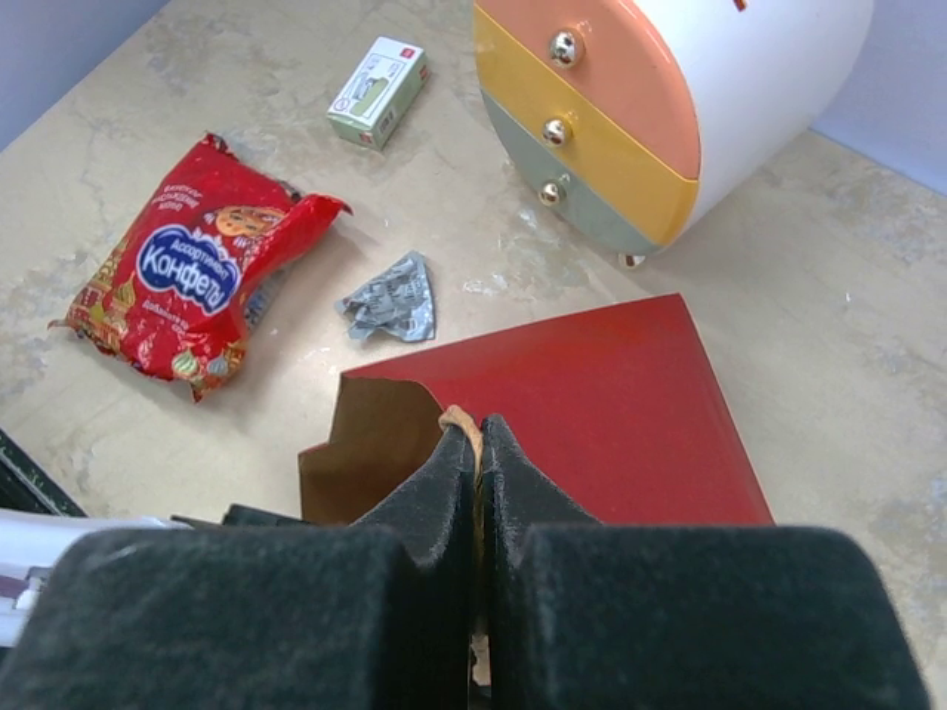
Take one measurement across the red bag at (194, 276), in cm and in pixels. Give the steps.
Real size ~ 21.3 cm
Edge pixels: (132, 365), (264, 176)
Size in the image = sqrt((264 - 132)**2 + (365 - 176)**2) = 231 px
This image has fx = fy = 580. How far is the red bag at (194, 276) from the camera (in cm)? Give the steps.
Distance = focal length * real size / size in the image = 580 * 21.3 / 231 = 53.5 cm
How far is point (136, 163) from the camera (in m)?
0.619
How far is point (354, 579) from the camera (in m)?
0.033
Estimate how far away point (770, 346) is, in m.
0.505
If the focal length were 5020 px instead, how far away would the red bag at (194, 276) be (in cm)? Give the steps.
Distance = focal length * real size / size in the image = 5020 * 21.3 / 231 = 462.9 cm
